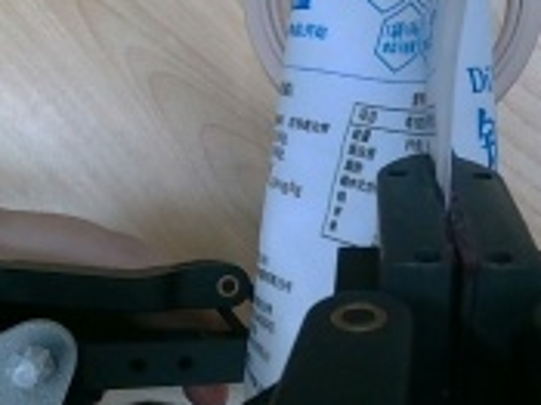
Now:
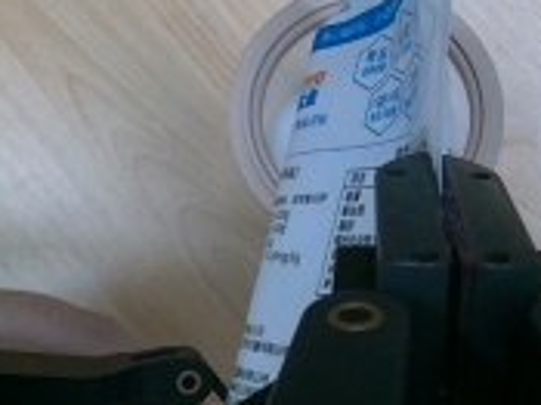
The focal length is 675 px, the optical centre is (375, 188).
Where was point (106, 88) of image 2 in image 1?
[117, 3]
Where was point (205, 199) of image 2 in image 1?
[226, 116]
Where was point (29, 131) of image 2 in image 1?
[40, 52]
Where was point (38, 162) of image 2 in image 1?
[51, 84]
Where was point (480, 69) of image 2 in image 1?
out of view
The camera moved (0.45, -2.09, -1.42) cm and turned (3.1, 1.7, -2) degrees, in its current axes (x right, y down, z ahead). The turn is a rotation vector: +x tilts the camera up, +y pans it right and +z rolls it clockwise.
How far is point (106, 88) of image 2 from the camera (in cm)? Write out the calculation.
Same point in image 1: (117, 3)
Lens distortion: small
Without the rotation = (117, 3) rotated by (-3.1, -1.7, 2) degrees = (103, 31)
Parallax in y = 31 - 88 = -57 px
Pixels from centre = 31 - 188 = -157 px
Depth = (focal length * move down - pixels from centre * move ahead) / parallax = (675 * (-2.09) - (-157) * (-1.42)) / (-57) = (-1410.75 - 222.94) / (-57) = -1633.69 / (-57) = 28.7 cm
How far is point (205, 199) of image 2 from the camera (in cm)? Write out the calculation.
Same point in image 1: (226, 116)
Lens distortion: small
Without the rotation = (226, 116) rotated by (-3.1, -1.7, 2) degrees = (208, 147)
Parallax in y = 147 - 199 = -52 px
Pixels from centre = 147 - 188 = -41 px
Depth = (focal length * move down - pixels from centre * move ahead) / parallax = (675 * (-2.09) - (-41) * (-1.42)) / (-52) = (-1410.75 - 58.22) / (-52) = -1468.97 / (-52) = 28.2 cm
